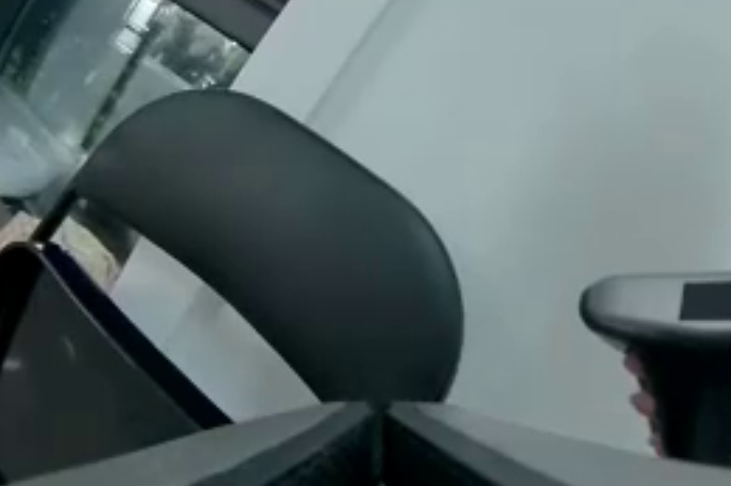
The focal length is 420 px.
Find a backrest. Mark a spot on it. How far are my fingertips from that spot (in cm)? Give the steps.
Where the fingertips would meet: pixel (403, 387), depth ≈ 11.0 cm
Backrest: pixel (271, 214), depth ≈ 39.9 cm
Ahead = object depth − fingertip depth = 39.9 − 11.0 = 28.9 cm
Right of the fingertips ≈ -10.7 cm
Down from the fingertips ≈ -3.2 cm
Straight-line distance = √(ahead² + right² + down²) = √(28.9² + (-10.7)² + (-3.2)²) = 31.0 cm
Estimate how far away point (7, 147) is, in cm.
77.9
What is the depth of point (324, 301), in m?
0.38
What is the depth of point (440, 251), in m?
0.37
